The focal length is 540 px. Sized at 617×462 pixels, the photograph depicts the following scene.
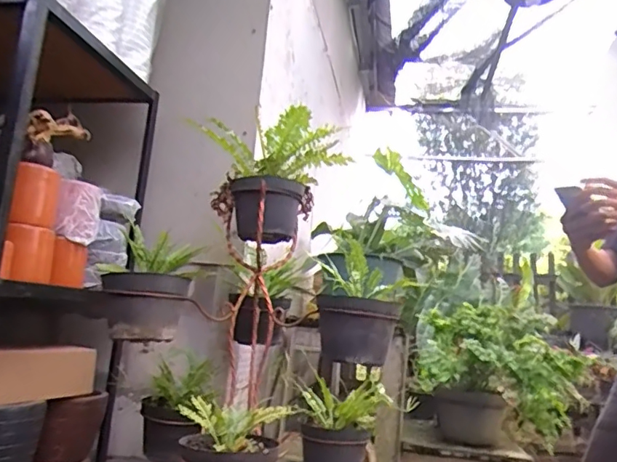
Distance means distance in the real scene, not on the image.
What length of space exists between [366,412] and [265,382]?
21.78 inches

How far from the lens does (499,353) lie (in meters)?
1.522

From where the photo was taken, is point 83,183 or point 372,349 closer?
point 372,349

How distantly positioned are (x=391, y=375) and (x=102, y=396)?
2.817 feet

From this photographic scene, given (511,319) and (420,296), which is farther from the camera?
(420,296)

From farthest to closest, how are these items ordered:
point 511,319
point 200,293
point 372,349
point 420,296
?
point 420,296 > point 511,319 > point 200,293 > point 372,349

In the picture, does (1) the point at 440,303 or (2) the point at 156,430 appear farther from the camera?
(1) the point at 440,303

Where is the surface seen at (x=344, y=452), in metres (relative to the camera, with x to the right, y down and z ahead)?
(0.083, 0.513, 1.253)

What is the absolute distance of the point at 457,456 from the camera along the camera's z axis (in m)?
1.578

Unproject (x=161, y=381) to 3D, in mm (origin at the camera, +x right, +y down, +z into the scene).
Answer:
(-354, 363, 1301)

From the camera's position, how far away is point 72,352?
1.284 m

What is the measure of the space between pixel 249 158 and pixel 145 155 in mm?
500

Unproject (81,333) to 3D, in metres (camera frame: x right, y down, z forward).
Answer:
(-0.642, 0.291, 1.529)

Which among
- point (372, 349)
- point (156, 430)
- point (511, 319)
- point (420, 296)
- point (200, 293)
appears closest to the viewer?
point (372, 349)

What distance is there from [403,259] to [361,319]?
940mm

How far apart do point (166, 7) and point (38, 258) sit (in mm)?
865

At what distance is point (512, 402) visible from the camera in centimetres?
146.1

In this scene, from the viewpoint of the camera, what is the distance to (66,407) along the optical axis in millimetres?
1225

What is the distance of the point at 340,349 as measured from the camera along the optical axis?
1089 mm

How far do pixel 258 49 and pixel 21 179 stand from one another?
37.51 inches

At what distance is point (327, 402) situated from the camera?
1252mm

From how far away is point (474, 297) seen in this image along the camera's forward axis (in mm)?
2684

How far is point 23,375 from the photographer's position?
1.197 m
